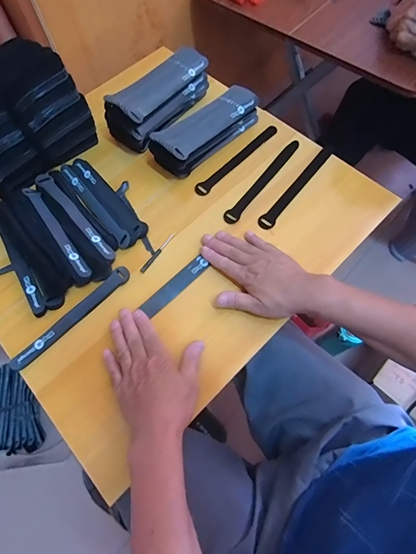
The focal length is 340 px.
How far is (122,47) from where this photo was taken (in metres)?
0.733

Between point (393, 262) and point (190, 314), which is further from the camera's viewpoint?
point (393, 262)

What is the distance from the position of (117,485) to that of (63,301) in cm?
24.9

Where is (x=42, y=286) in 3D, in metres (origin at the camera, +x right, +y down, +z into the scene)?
(-0.241, 0.013, 0.484)

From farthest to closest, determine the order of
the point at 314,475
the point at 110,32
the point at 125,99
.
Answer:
the point at 110,32
the point at 125,99
the point at 314,475

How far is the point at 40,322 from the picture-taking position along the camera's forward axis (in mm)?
481

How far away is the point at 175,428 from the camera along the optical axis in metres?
0.394

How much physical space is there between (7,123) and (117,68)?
384 mm

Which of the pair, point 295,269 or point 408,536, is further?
point 295,269

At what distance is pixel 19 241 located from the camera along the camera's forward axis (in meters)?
0.504

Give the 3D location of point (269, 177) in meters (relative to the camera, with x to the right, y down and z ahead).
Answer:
(0.105, -0.171, 0.571)

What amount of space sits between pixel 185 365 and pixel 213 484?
0.528 ft

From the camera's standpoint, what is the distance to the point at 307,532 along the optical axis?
38.5 cm

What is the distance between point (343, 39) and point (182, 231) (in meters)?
0.524

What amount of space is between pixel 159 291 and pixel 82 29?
0.570 meters

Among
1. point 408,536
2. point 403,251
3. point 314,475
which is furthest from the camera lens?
point 403,251

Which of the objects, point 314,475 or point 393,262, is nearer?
point 314,475

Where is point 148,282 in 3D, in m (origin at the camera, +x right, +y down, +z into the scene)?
(-0.088, 0.008, 0.501)

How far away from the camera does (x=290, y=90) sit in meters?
0.878

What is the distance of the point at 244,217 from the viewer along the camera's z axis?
54.0 centimetres

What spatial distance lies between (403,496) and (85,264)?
44.5cm

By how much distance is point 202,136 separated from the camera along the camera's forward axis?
0.549 m

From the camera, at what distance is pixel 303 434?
0.508 meters
